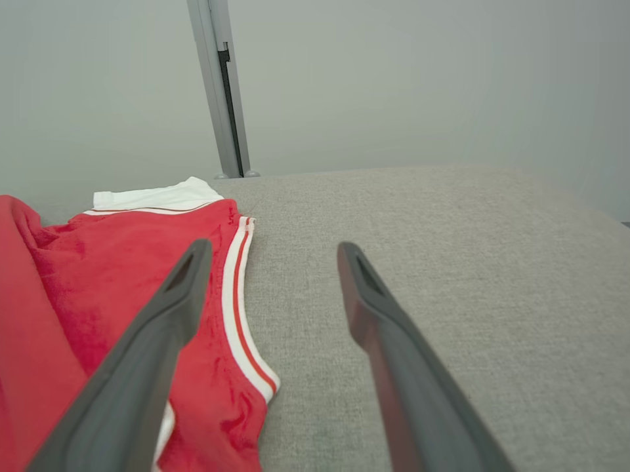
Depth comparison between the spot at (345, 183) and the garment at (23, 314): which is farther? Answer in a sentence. As for the spot at (345, 183) and the garment at (23, 314), the farther away is the spot at (345, 183).
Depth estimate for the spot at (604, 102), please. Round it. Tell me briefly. The depth at the spot at (604, 102) is 26 inches.
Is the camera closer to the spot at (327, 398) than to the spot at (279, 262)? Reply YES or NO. YES
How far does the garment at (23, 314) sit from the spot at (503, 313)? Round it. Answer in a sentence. As the crow flies, the spot at (503, 313) to the garment at (23, 314) is 12 inches.
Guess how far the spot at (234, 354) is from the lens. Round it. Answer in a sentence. The spot at (234, 354) lies at roughly 7 inches from the camera.
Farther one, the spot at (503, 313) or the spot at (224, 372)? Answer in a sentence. For the spot at (503, 313) versus the spot at (224, 372), the deeper object is the spot at (503, 313).
